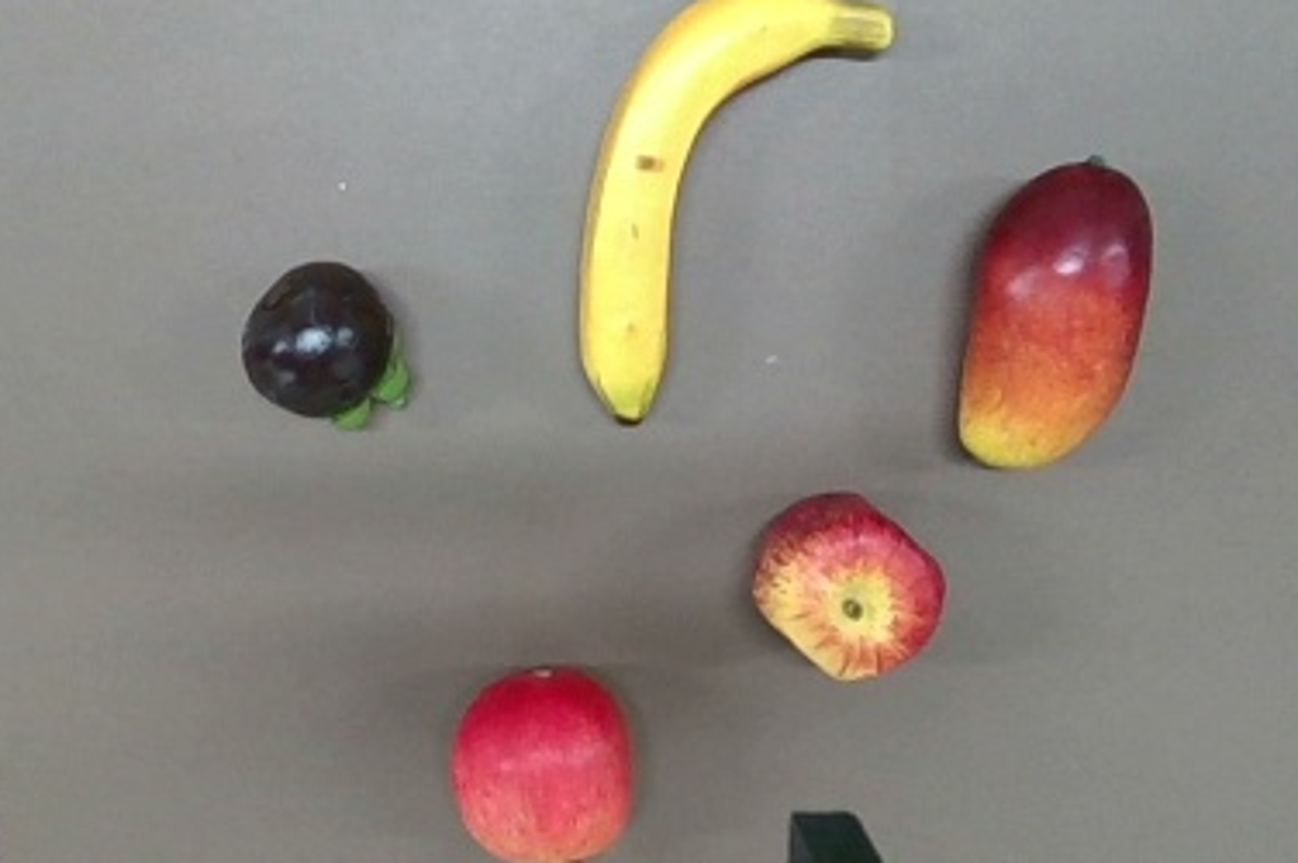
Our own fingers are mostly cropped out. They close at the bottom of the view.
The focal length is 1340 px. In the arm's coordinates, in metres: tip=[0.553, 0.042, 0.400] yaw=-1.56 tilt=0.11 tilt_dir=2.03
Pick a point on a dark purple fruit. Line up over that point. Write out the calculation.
Dark purple fruit: at (319, 346)
Going straight down, the gripper lands at: (556, 360)
Error right in the picture ≈ -0.089 m
Error up in the picture ≈ 0.015 m
Picture right, in the arm's axes = (cos(yaw), sin(yaw)) = (cos(-1.56), sin(-1.56)) = (0.011, -1.000)
Picture up, in the arm's axes = (-sin(yaw), cos(yaw)) = (1.000, 0.011)
Move = error right · picture right + error up · picture up = -0.089 · (0.011, -1.000) + 0.015 · (1.000, 0.011) = (0.014, 0.089) m
New position = tip + move = (0.553, 0.042) + (0.014, 0.089) = (0.567, 0.131) m
Length of the move = √(0.014² + 0.089²) = 0.090 m
Lined up to begin with (within 0.02 m)? 0.090 ≥ 0.02, so no
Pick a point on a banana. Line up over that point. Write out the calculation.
Banana: at (747, 32)
Going straight down, the gripper lands at: (556, 360)
Error right in the picture ≈ 0.075 m
Error up in the picture ≈ 0.130 m
Picture right, in the arm's axes = (cos(yaw), sin(yaw)) = (cos(-1.56), sin(-1.56)) = (0.011, -1.000)
Picture up, in the arm's axes = (-sin(yaw), cos(yaw)) = (1.000, 0.011)
Move = error right · picture right + error up · picture up = 0.075 · (0.011, -1.000) + 0.130 · (1.000, 0.011) = (0.131, -0.074) m
New position = tip + move = (0.553, 0.042) + (0.131, -0.074) = (0.684, -0.032) m
Length of the move = √(0.131² + (-0.074)²) = 0.150 m
Lined up to begin with (within 0.02 m)? 0.150 ≥ 0.02, so no
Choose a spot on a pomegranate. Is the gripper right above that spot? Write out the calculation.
Pomegranate: at (540, 743)
Going straight down, the gripper lands at: (556, 360)
Error right in the picture ≈ -0.006 m
Error up in the picture ≈ -0.142 m
Picture right, in the arm's axes = (cos(yaw), sin(yaw)) = (cos(-1.56), sin(-1.56)) = (0.011, -1.000)
Picture up, in the arm's axes = (-sin(yaw), cos(yaw)) = (1.000, 0.011)
Move = error right · picture right + error up · picture up = -0.006 · (0.011, -1.000) + (-0.142) · (1.000, 0.011) = (-0.142, 0.004) m
New position = tip + move = (0.553, 0.042) + (-0.142, 0.004) = (0.411, 0.046) m
Length of the move = √((-0.142)² + 0.004²) = 0.142 m
Lined up (within 0.02 m)? 0.142 ≥ 0.02, so no
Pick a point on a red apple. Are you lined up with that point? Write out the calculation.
Red apple: at (847, 585)
Going straight down, the gripper lands at: (556, 360)
Error right in the picture ≈ 0.111 m
Error up in the picture ≈ -0.077 m
Picture right, in the arm's axes = (cos(yaw), sin(yaw)) = (cos(-1.56), sin(-1.56)) = (0.011, -1.000)
Picture up, in the arm's axes = (-sin(yaw), cos(yaw)) = (1.000, 0.011)
Move = error right · picture right + error up · picture up = 0.111 · (0.011, -1.000) + (-0.077) · (1.000, 0.011) = (-0.076, -0.112) m
New position = tip + move = (0.553, 0.042) + (-0.076, -0.112) = (0.477, -0.070) m
Length of the move = √((-0.076)² + (-0.112)²) = 0.135 m
Lined up (within 0.02 m)? 0.135 ≥ 0.02, so no
